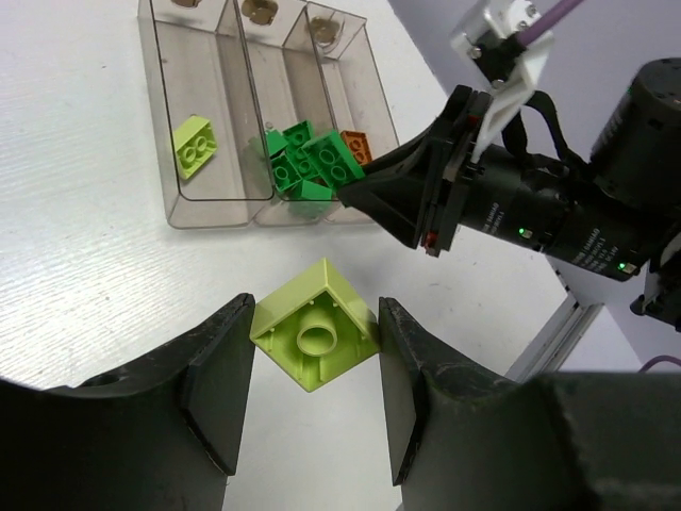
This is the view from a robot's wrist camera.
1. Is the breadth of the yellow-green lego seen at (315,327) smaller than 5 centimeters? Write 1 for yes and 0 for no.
1
